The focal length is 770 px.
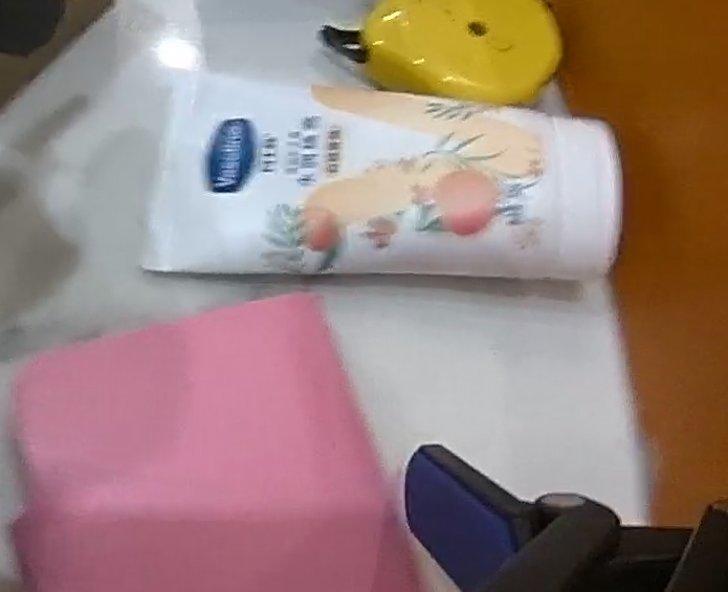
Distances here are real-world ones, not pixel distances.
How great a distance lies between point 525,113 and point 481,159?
0.069ft

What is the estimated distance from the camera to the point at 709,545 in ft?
0.280

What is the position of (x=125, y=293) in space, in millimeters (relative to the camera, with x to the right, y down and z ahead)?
(-57, 0, 182)

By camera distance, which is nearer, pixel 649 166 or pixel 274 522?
pixel 274 522

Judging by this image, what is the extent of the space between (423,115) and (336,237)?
0.038 metres

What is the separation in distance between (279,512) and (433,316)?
84 mm

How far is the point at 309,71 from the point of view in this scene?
0.215 meters

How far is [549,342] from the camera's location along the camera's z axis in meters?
0.197

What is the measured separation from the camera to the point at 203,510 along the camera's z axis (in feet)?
0.385

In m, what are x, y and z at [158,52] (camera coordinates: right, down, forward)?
(-0.056, -0.069, 0.209)

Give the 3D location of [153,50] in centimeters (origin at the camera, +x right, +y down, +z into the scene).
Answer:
(-5.8, -7.0, 20.9)

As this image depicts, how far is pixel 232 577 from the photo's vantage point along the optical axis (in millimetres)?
116

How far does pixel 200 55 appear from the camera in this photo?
211 mm

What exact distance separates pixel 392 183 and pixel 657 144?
0.065 meters

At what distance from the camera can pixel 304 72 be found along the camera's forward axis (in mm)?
214

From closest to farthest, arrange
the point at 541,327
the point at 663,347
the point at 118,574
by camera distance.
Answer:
the point at 118,574 → the point at 663,347 → the point at 541,327

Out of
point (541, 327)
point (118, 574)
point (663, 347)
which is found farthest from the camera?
point (541, 327)

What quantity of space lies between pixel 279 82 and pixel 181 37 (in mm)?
32

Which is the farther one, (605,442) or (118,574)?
(605,442)

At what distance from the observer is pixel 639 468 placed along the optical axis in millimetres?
188

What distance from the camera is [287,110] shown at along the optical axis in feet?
0.634

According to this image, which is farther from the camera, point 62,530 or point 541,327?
point 541,327

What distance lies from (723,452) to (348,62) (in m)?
0.143
